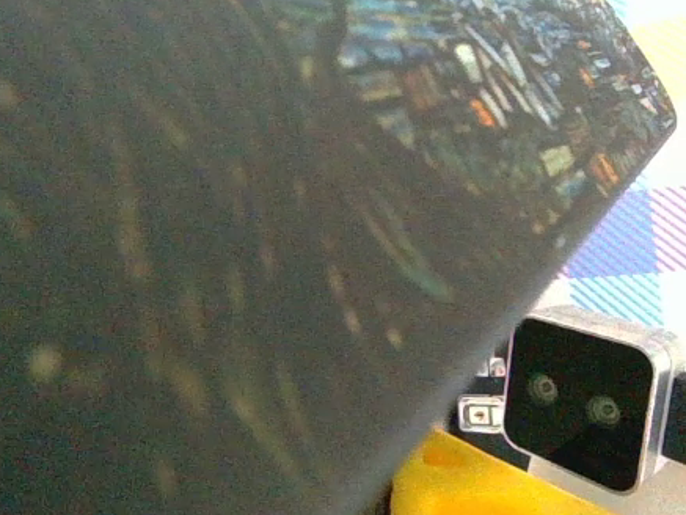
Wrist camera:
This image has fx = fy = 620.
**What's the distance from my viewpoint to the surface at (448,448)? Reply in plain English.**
The surface at (448,448) appears at a camera distance of 8.3 centimeters.

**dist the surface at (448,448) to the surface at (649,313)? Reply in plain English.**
Going straight from the surface at (448,448) to the surface at (649,313) covers 62.8 centimeters.

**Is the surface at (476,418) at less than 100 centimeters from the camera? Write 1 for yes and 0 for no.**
1

